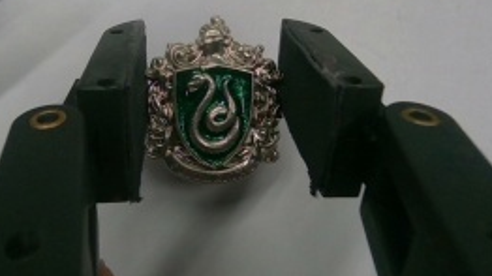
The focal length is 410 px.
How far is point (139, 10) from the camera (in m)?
0.132
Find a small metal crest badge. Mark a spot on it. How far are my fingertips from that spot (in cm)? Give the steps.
Where the fingertips would meet: at (209, 63), depth ~ 10.8 cm
Small metal crest badge: at (215, 77), depth ~ 9.2 cm
Forward = object depth - fingertip depth = 9.2 - 10.8 = -1.6 cm
Right of the fingertips ~ 0.0 cm
Down from the fingertips ~ 0.4 cm
Straight-line distance = sqrt(forward**2 + right**2 + down**2) = sqrt((-1.6)**2 + 0.0**2 + 0.4**2) = 1.6 cm
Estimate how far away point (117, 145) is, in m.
0.075
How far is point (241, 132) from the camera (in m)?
0.091
